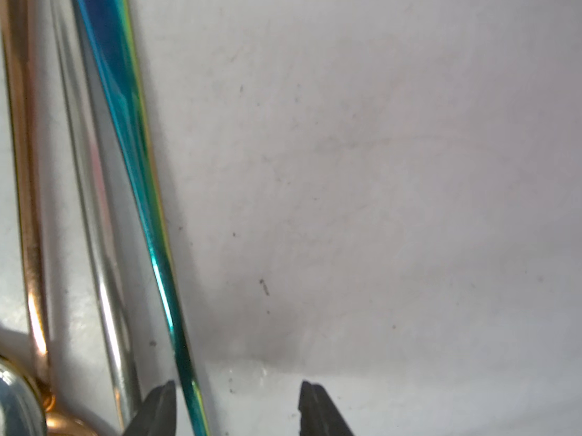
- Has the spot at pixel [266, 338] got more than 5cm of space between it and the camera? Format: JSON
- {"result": true}
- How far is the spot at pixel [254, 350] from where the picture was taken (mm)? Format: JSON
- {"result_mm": 102}
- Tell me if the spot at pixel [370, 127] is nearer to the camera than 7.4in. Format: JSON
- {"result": true}
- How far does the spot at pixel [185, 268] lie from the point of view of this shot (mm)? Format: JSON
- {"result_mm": 91}
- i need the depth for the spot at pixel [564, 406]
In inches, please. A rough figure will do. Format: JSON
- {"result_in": 5}
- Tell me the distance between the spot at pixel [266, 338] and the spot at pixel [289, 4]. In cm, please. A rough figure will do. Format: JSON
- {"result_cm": 8}
